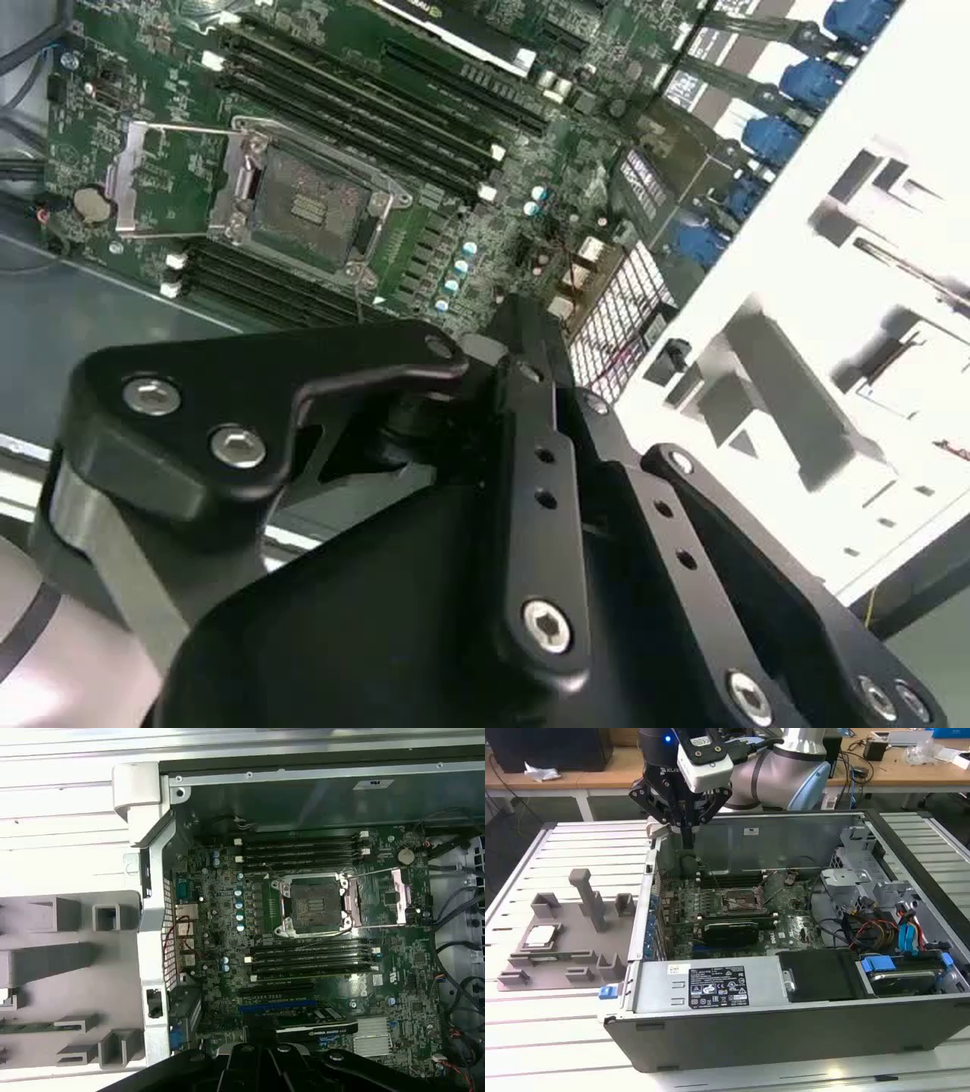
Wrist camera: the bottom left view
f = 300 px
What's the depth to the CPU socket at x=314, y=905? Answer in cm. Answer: Somewhere near 35.9 cm.
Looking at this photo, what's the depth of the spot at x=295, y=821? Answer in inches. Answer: Roughly 13.1 in from the viewpoint.
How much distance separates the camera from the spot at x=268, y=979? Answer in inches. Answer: Somewhere near 13.9 in.
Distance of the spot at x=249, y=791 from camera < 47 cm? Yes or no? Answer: Yes.
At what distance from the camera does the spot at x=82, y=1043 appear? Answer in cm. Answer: Around 36.0 cm.
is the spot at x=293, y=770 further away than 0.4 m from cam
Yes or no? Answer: No.
